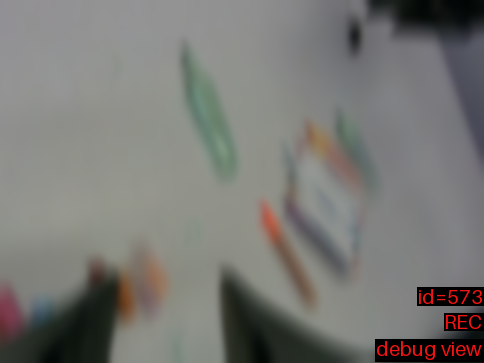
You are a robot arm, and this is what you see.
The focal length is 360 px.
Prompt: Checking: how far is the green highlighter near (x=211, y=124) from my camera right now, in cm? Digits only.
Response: 31.0

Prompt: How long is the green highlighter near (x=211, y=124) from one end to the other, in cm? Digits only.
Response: 11.9

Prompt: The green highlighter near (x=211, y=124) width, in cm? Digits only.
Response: 2.6

